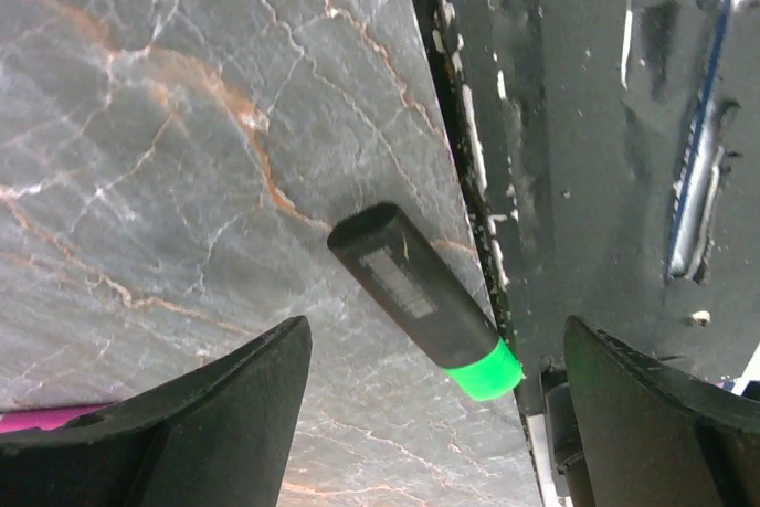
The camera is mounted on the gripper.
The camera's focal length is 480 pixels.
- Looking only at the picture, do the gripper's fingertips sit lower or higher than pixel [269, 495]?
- Higher
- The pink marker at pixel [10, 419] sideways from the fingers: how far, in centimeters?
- Left: 17.0 centimeters
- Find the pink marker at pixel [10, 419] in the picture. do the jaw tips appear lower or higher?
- Higher
